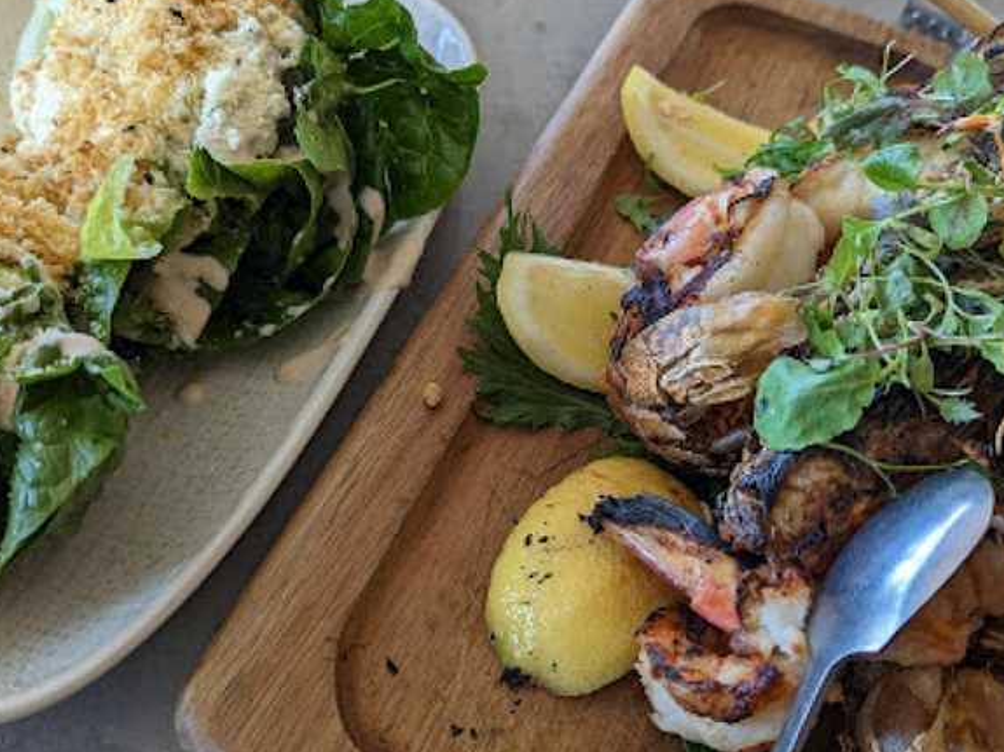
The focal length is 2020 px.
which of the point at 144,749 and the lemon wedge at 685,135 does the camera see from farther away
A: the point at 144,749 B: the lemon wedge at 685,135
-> B
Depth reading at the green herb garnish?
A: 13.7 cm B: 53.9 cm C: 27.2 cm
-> B
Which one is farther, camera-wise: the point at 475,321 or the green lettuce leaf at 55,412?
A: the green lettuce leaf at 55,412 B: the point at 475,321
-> B
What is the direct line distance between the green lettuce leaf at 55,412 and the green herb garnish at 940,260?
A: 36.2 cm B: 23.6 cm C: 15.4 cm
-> B
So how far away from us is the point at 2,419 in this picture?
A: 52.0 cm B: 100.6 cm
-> A
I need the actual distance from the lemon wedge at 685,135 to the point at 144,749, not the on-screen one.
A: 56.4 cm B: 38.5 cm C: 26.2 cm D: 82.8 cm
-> C
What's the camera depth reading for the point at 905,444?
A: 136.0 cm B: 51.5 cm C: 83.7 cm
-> B
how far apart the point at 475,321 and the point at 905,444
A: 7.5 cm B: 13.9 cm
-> B
